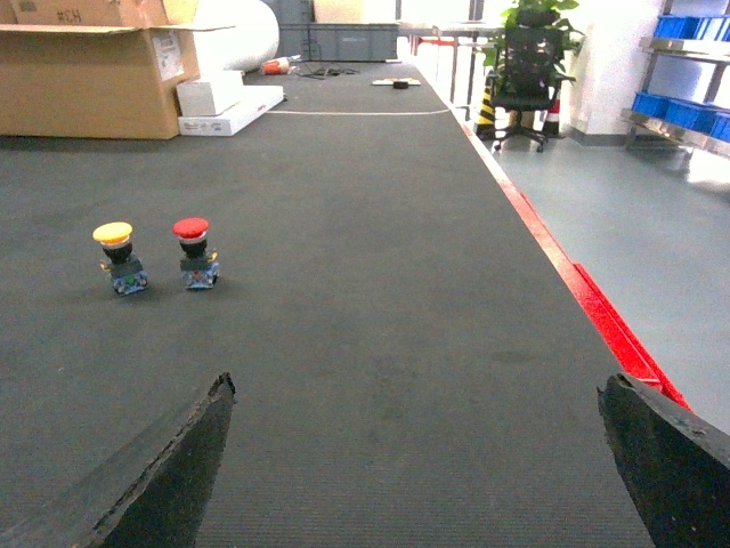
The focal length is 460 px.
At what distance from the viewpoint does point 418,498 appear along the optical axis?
0.317 m

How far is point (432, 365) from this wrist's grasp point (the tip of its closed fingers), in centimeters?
34.0

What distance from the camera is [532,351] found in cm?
45.3

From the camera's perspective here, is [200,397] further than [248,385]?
No

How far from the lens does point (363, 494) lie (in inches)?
12.58

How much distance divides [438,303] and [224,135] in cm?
90.1

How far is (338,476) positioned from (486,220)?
20.46 inches

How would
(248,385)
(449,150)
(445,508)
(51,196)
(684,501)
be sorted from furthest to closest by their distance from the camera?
(449,150), (51,196), (248,385), (445,508), (684,501)

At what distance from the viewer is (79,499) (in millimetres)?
65

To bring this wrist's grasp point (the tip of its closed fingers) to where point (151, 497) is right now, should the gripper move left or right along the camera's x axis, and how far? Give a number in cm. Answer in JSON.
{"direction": "left", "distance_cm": 4.3}

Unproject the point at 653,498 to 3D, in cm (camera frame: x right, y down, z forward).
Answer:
(5.3, 4.1, 8.6)

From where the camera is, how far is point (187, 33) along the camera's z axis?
47.43 inches

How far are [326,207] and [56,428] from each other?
51.8cm

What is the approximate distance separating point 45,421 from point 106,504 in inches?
15.35

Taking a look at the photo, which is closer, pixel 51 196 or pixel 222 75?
pixel 51 196

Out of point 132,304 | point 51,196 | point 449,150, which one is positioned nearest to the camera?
point 132,304

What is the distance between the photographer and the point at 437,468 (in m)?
0.338

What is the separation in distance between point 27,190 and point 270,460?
811 millimetres

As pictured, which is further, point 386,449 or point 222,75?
point 222,75

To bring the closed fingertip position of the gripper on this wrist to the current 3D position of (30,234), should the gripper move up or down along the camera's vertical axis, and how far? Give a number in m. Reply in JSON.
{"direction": "up", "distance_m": 0.094}

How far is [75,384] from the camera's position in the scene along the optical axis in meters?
0.405

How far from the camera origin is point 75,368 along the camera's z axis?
0.423 meters

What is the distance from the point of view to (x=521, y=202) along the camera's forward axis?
815mm

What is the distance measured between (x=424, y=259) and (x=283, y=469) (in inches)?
14.19

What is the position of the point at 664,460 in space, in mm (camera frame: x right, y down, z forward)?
(52, 32, 82)

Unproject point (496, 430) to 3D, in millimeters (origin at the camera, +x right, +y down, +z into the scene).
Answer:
(99, 119, 367)

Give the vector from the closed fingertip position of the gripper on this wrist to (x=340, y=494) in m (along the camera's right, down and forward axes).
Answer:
(-0.032, 0.126, 0.218)
